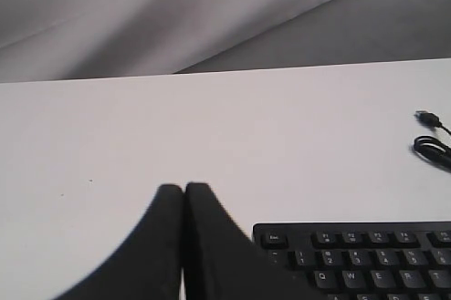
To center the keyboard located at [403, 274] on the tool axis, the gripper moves 6.2 inches right and 5.8 inches down.
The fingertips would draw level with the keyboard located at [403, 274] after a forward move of 6.3 inches.
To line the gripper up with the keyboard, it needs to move 6.2 inches right.
